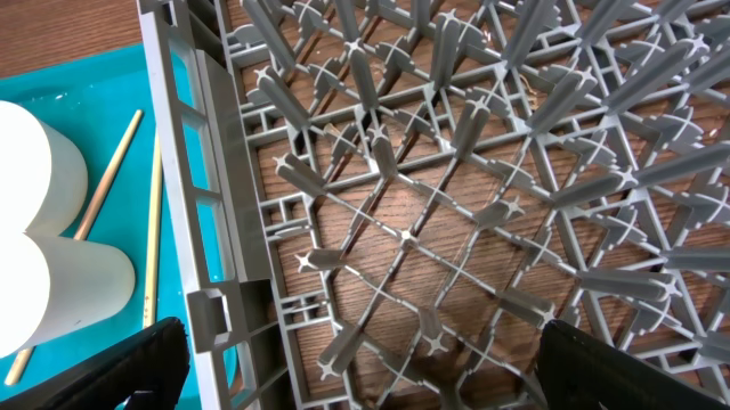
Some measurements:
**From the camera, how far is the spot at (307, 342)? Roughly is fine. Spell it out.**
Twenty-seven centimetres

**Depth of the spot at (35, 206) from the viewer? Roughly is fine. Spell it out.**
Twenty-six centimetres

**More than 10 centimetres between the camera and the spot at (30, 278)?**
Yes

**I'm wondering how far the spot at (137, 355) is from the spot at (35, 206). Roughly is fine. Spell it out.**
Twenty-seven centimetres

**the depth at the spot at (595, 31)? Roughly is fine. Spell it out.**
Twenty-four centimetres

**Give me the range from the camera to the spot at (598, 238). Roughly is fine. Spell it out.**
Twenty-five centimetres

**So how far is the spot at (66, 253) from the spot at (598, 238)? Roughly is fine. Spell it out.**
Thirty-five centimetres

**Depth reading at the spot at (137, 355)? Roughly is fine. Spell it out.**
Seven centimetres

